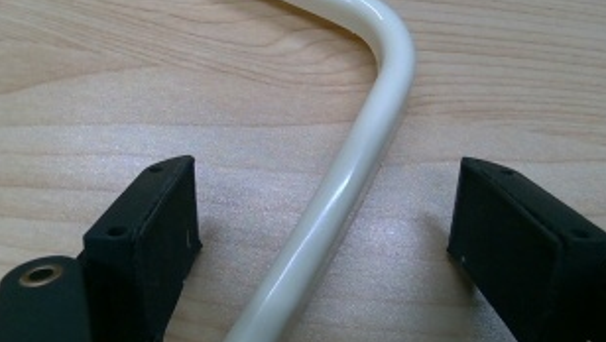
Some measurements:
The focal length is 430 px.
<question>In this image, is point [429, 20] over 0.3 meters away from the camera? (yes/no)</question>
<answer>no</answer>
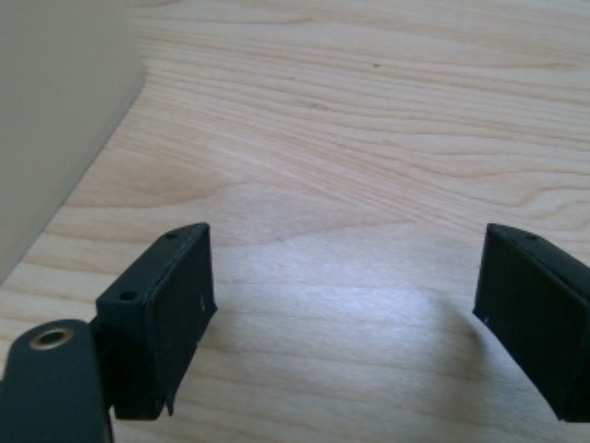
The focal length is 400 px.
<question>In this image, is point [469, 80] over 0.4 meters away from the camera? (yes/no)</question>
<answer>no</answer>
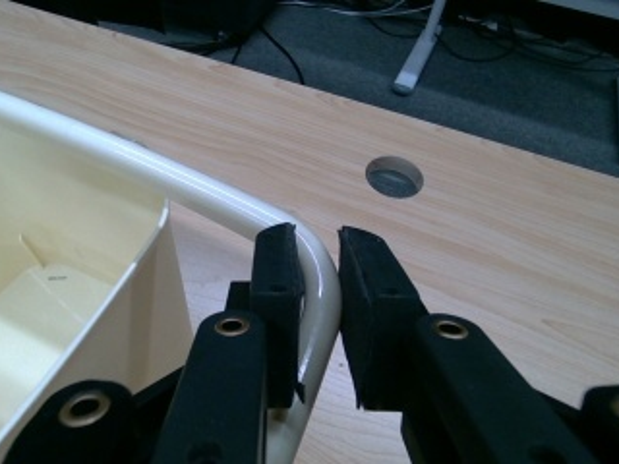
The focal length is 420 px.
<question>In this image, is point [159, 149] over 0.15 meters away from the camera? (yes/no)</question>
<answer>yes</answer>
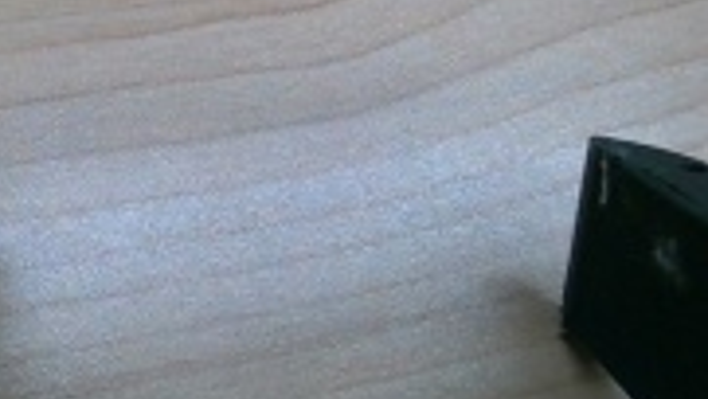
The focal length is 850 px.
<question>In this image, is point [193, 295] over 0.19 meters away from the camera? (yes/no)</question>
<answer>no</answer>
